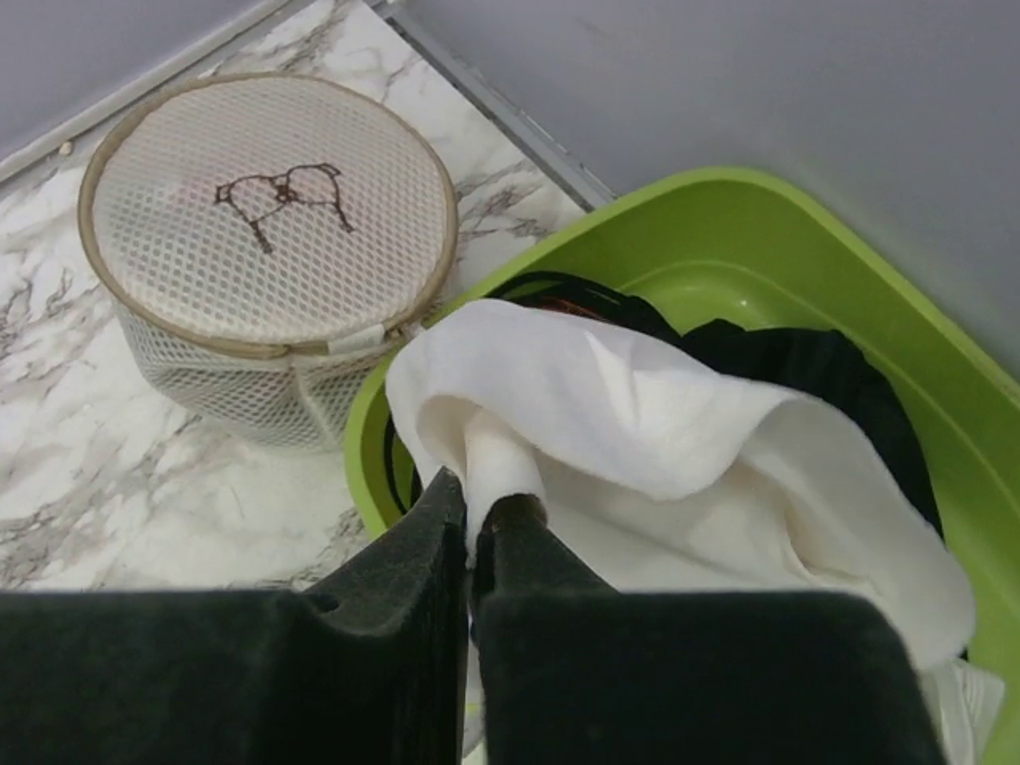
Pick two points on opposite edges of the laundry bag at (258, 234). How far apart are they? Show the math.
Actual span ≈ 17.6 cm
Endpoints: (157, 388), (353, 91)
Span in the image = √((353 − 157)² + (388 − 91)²) = 356 px
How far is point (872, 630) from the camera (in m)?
0.033
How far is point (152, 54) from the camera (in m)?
0.520
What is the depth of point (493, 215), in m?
0.451
